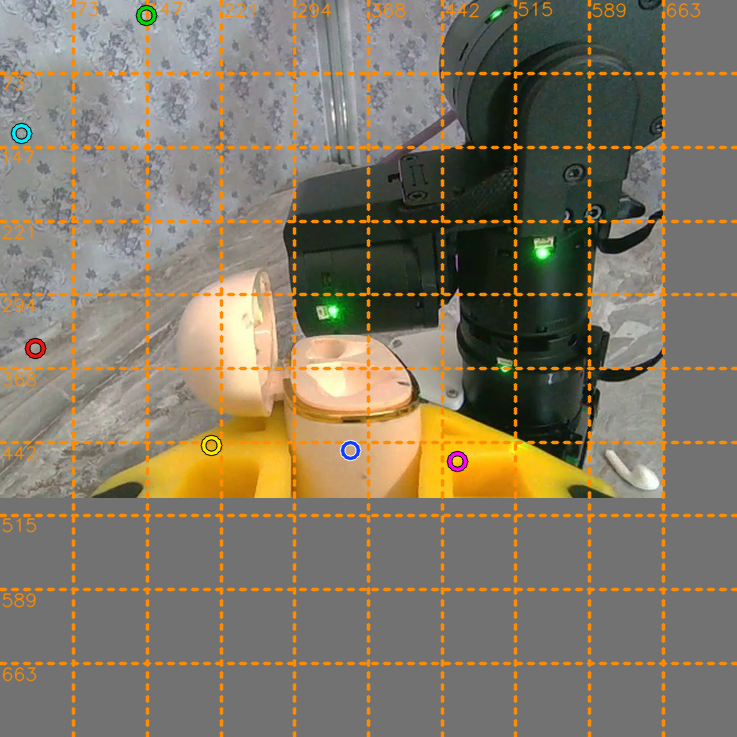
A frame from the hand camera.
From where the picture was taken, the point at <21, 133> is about 45.2 centimetres away.
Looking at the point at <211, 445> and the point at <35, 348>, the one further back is the point at <35, 348>.
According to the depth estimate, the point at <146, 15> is 53.1 centimetres from the camera.
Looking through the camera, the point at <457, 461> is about 6.4 centimetres away.
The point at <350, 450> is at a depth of 6.2 centimetres.
